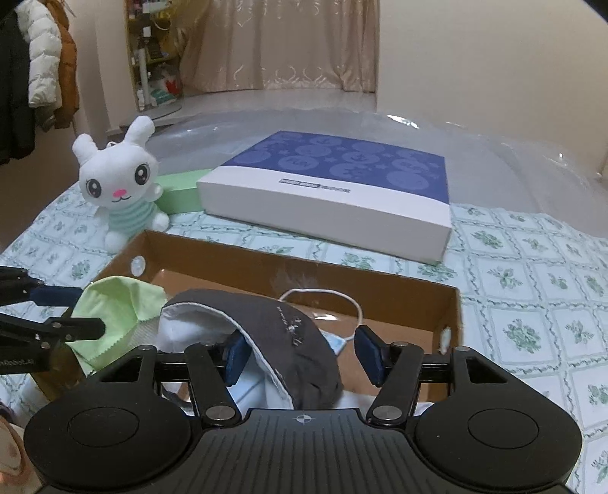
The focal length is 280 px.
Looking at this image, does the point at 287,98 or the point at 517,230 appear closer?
the point at 517,230

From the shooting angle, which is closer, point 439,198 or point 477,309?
point 477,309

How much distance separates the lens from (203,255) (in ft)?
0.942

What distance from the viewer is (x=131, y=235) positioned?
385 mm

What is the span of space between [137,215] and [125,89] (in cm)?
154.8

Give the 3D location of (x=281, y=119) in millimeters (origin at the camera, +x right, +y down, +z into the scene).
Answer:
(-72, -467, 842)

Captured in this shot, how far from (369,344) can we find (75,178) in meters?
1.754

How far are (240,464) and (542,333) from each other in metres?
0.337

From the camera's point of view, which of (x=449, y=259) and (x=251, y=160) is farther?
(x=251, y=160)

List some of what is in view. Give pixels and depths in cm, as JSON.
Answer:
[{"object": "shallow brown cardboard box", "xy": [236, 266], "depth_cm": 28.1}, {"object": "white plush rabbit", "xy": [121, 182], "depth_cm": 31.3}, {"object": "light green cloth", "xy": [113, 300], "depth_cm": 22.7}]

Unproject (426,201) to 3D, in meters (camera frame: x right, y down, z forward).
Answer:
(0.154, -0.076, 0.328)

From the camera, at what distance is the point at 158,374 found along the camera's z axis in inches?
3.28

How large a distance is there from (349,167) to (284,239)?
14.9 centimetres

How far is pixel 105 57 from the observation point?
3.184 ft

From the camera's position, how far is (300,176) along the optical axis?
383 mm

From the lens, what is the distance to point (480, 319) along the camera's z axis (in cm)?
25.4

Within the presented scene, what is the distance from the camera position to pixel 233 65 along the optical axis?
1.560 metres

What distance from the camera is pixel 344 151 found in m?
0.465
